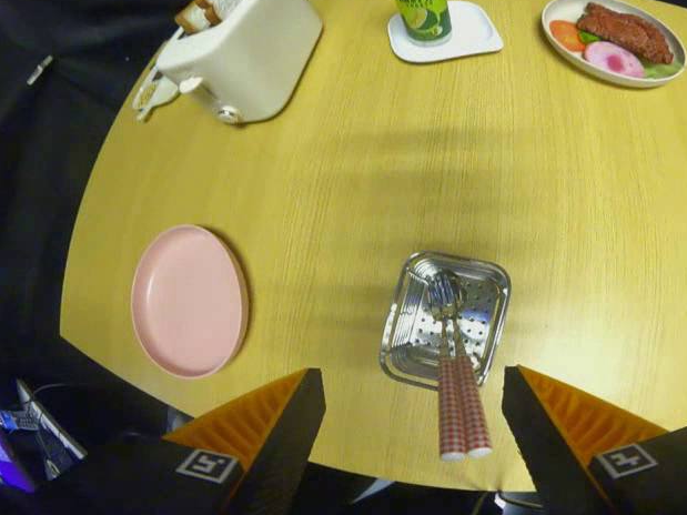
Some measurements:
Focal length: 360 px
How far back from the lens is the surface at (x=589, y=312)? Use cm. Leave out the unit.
26.1
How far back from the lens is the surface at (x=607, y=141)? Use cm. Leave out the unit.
27.5
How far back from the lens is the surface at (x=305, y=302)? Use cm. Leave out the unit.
37.5
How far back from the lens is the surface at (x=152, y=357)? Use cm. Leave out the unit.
41.4
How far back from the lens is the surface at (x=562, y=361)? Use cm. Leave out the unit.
26.2
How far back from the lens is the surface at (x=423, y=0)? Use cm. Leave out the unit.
29.4
